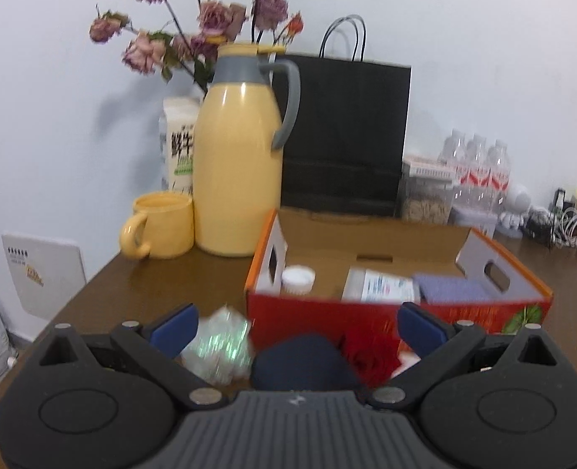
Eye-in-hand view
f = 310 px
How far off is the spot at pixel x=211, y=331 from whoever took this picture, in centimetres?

22.8 cm or so.

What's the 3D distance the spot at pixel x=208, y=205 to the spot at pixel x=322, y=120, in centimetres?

Just about 26.1 cm.

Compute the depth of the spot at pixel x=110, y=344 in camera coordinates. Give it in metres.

0.084 m from the camera.

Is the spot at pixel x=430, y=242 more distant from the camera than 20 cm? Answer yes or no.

yes

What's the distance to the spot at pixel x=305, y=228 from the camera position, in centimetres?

The camera is 47.0 cm from the spot at pixel x=305, y=228.

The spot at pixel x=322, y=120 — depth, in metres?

The camera is 0.543 m from the spot at pixel x=322, y=120.

